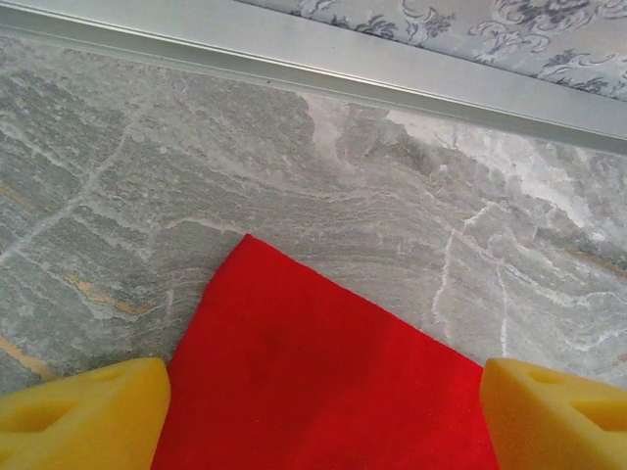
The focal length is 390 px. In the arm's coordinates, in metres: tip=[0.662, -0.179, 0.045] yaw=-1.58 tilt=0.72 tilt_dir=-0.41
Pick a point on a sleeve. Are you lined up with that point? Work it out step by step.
Sleeve: pixel (294, 362)
Going straight down, the gripper lands at: (307, 372)
Gap right in the image: about -0.004 m
Gap up in the image: about 0.003 m
Image right, in the arm's axes = (cos(yaw), sin(yaw)) = (cos(-1.58), sin(-1.58)) = (-0.009, -1.000)
Image up, in the arm's axes = (-sin(yaw), cos(yaw)) = (1.000, -0.009)
Move = gap right * image right + gap up * image up = -0.004 * (-0.009, -1.000) + 0.003 * (1.000, -0.009) = (0.003, 0.004) m
Target = tip + move = (0.662, -0.179) + (0.003, 0.004) = (0.665, -0.175) m
Distance to move = sqrt(0.003^2 + 0.004^2) = 0.005 m
Lined up (within 0.02 m)? 0.005 < 0.02, so yes
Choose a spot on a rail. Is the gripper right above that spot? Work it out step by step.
Rail: pixel (294, 49)
Going straight down, the gripper lands at: (307, 372)
Gap right in the image: about -0.002 m
Gap up in the image: about 0.110 m
Image right, in the arm's axes = (cos(yaw), sin(yaw)) = (cos(-1.58), sin(-1.58)) = (-0.009, -1.000)
Image up, in the arm's axes = (-sin(yaw), cos(yaw)) = (1.000, -0.009)
Move = gap right * image right + gap up * image up = -0.002 * (-0.009, -1.000) + 0.110 * (1.000, -0.009) = (0.110, 0.001) m
Target = tip + move = (0.662, -0.179) + (0.110, 0.001) = (0.772, -0.178) m
Distance to move = sqrt(0.110^2 + 0.001^2) = 0.110 m
Lined up (within 0.02 m)? 0.110 >= 0.02, so no
